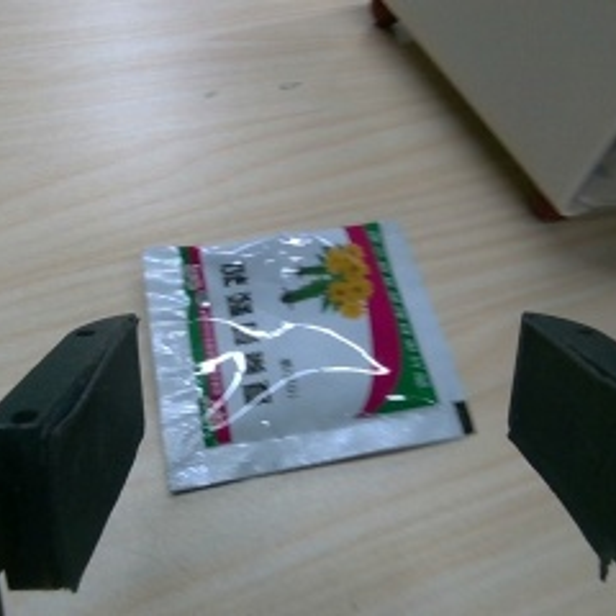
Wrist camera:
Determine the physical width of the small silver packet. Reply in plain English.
Side to side, the width of the small silver packet is about 8.3 centimeters.

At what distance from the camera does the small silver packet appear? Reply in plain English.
The small silver packet appears at a camera distance of 15.5 centimeters.

